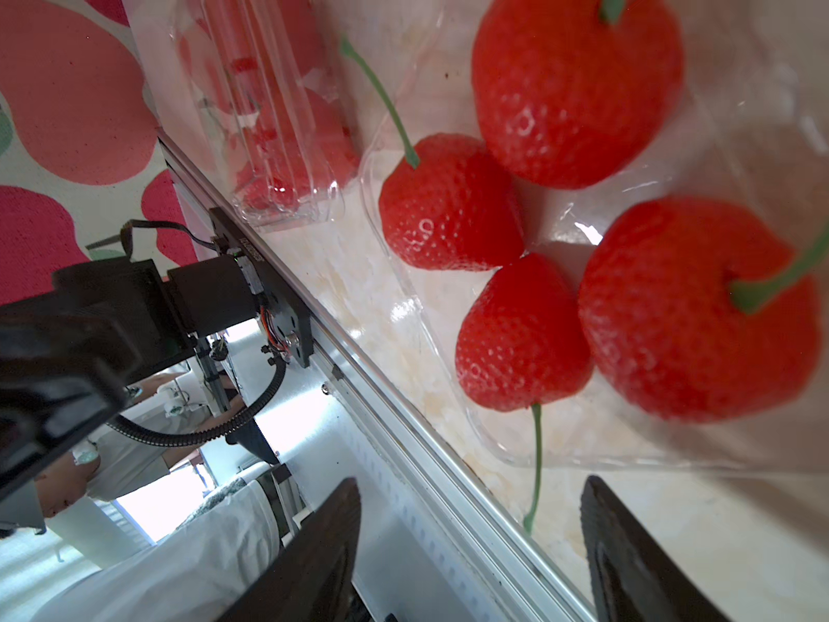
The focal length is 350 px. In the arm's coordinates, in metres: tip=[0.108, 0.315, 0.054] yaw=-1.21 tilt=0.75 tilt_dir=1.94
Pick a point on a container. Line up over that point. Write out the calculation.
Container: pixel (756, 141)
Going straight down, the gripper lands at: (551, 413)
Error right in the image ≈ 0.033 m
Error up in the image ≈ 0.085 m
Image right, in the arm's axes = (cos(yaw), sin(yaw)) = (cos(-1.21), sin(-1.21)) = (0.353, -0.936)
Image up, in the arm's axes = (-sin(yaw), cos(yaw)) = (0.936, 0.353)
Move = error right * image right + error up * image up = 0.033 * (0.353, -0.936) + 0.085 * (0.936, 0.353) = (0.091, -0.001) m
Goal = tip + move = (0.108, 0.315) + (0.091, -0.001) = (0.199, 0.314) m
Length of the move = sqrt(0.091^2 + (-0.001)^2) = 0.091 m
Lined up before the move (within 0.02 m)? 0.091 >= 0.02, so no
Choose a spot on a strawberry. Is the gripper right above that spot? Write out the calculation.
Strawberry: pixel (576, 83)
Going straight down, the gripper lands at: (551, 413)
Error right in the image ≈ 0.010 m
Error up in the image ≈ 0.094 m
Image right, in the arm's axes = (cos(yaw), sin(yaw)) = (cos(-1.21), sin(-1.21)) = (0.353, -0.936)
Image up, in the arm's axes = (-sin(yaw), cos(yaw)) = (0.936, 0.353)
Move = error right * image right + error up * image up = 0.010 * (0.353, -0.936) + 0.094 * (0.936, 0.353) = (0.092, 0.024) m
Goal = tip + move = (0.108, 0.315) + (0.092, 0.024) = (0.200, 0.339) m
Length of the move = sqrt(0.092^2 + 0.024^2) = 0.095 m
Lined up (within 0.02 m)? 0.095 >= 0.02, so no
